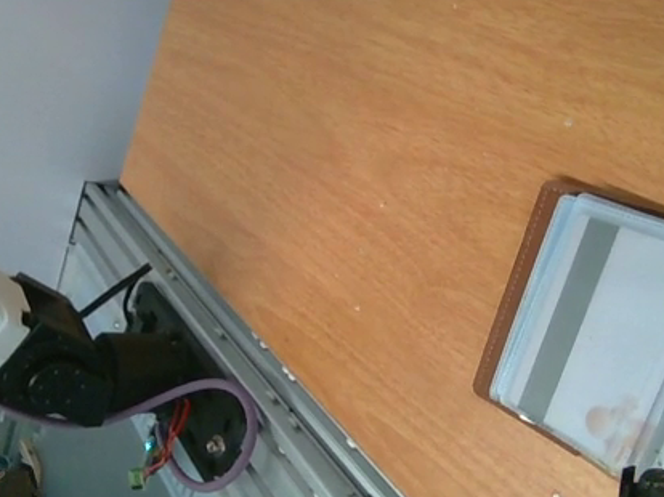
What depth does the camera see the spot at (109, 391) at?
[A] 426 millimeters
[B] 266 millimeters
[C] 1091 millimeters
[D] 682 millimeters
[A] 426 millimeters
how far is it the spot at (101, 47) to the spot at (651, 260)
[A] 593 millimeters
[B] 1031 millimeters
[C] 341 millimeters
[A] 593 millimeters
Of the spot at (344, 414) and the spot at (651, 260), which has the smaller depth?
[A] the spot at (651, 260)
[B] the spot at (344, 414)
[A] the spot at (651, 260)
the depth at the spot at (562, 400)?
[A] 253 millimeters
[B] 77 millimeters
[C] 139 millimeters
[A] 253 millimeters
